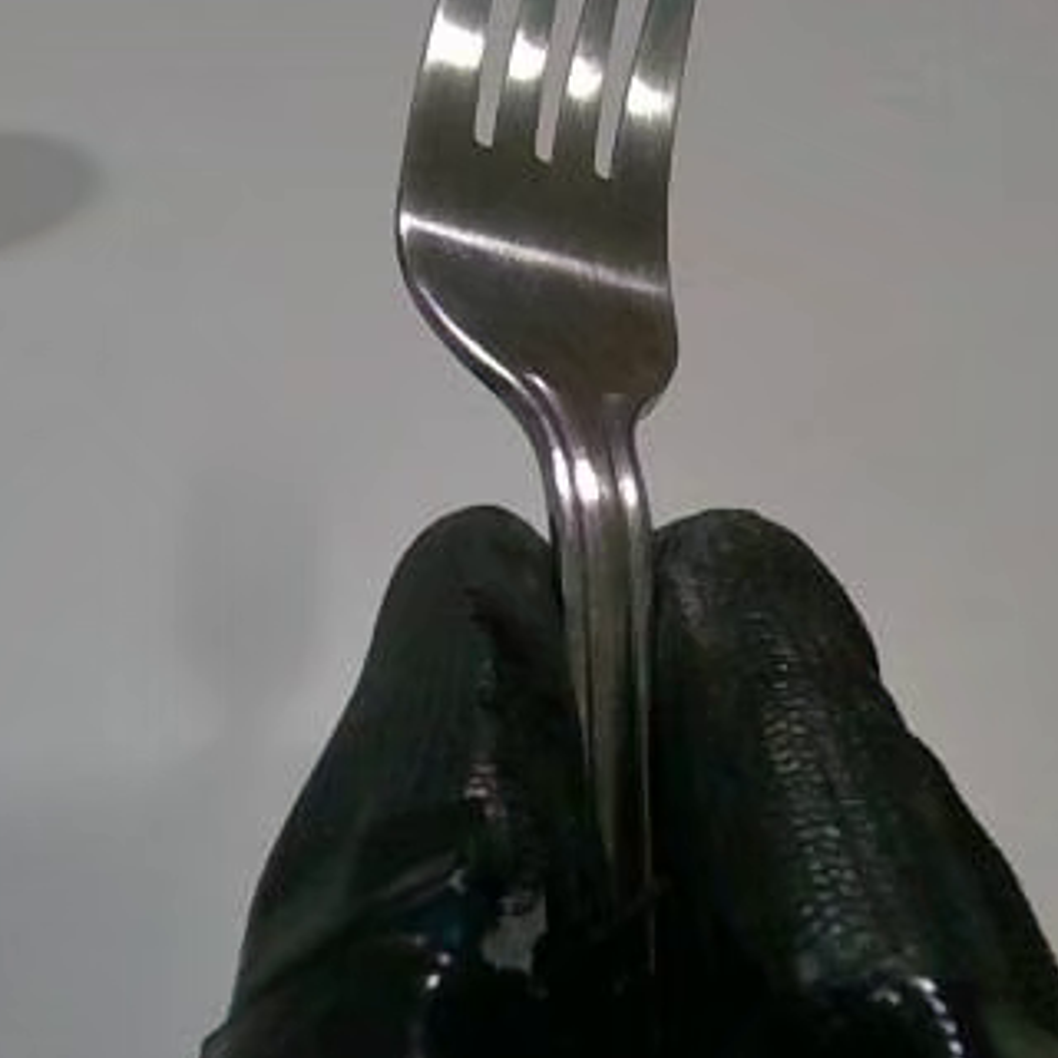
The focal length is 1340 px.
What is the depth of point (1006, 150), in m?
0.403
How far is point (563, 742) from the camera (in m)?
0.069
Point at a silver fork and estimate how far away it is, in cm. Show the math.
Position in the image: (537, 272)
Edges: (414, 298), (671, 317)
Apparent span = sqrt((671 - 414)**2 + (317 - 298)**2) = 258 px
Physical span ~ 2.2 cm
Distance from the camera = focal length * physical span / apparent span = 1340 * 2.2 / 258 = 11.4 cm
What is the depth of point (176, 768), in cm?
22.7
